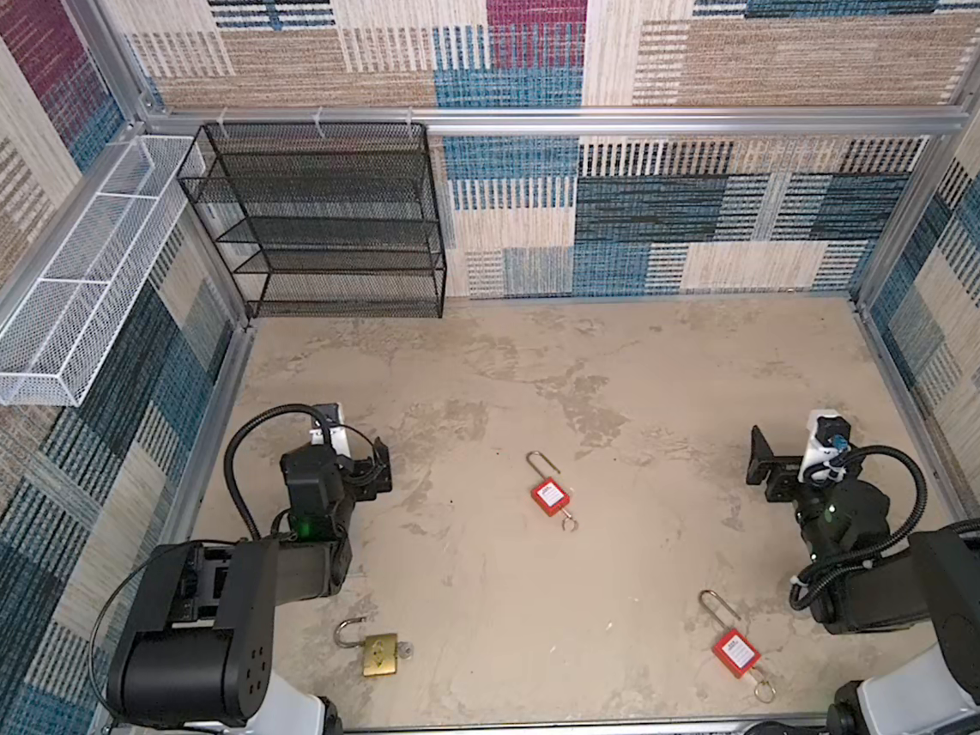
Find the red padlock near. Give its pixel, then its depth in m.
(734, 652), 0.815 m
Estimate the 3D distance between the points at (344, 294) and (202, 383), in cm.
29.4
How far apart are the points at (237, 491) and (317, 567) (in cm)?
15.2
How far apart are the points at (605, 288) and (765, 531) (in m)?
0.55
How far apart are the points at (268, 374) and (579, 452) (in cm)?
55.9
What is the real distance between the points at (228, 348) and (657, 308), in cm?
81.8
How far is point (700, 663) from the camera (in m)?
0.82
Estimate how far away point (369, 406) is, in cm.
108.4
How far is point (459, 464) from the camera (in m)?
1.02
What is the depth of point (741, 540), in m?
0.93
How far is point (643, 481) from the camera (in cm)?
99.4
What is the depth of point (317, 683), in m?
0.81
